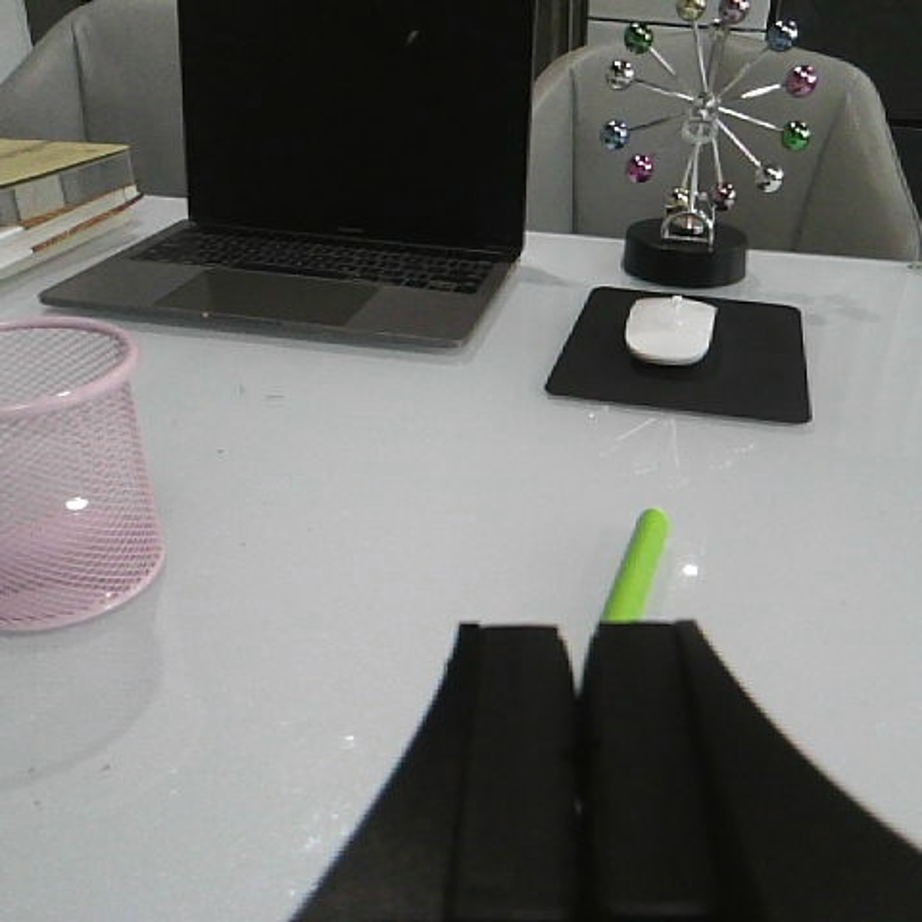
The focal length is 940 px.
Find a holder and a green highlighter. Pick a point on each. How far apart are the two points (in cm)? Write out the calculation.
Holder: pixel (43, 475), depth: about 34.6 cm
Green highlighter: pixel (636, 561), depth: about 41.3 cm
Offset in the image plane: about 22.5 cm
Depth offset = 41.3 - 34.6 = 6.7 cm
Distance = sqrt(offset in the image plane^2 + depth offset^2) = sqrt(22.5^2 + 6.7^2) = 23.5 cm
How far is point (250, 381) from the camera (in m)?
0.58
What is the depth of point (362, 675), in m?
0.36
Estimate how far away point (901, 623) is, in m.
0.40
